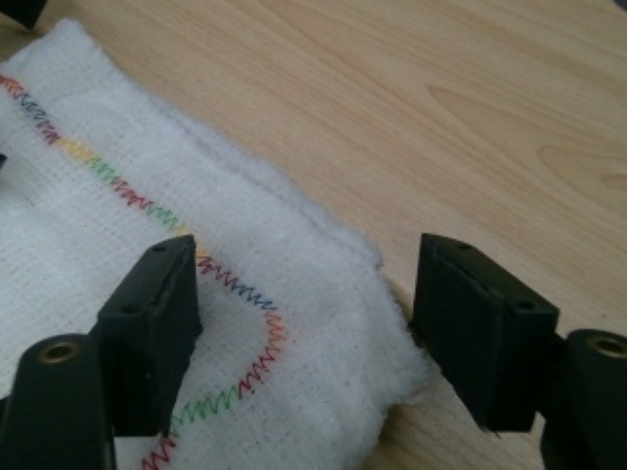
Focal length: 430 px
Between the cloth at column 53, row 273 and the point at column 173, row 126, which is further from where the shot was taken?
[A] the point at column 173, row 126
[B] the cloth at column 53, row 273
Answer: [A]
